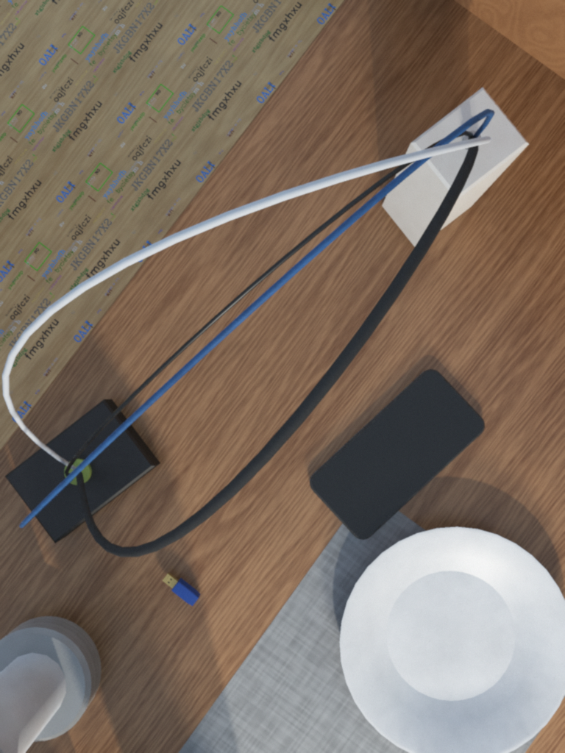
The actual distance between the plug near (182, 589) and the phone near (396, 454) is close to 230 mm.
Taking depth into account, point (547, 151) and the plate near (455, 643) are 463 mm apart.
The plug near (182, 589) is at a depth of 545 mm.
The estimated depth of point (398, 282) from the camera is 260 mm.
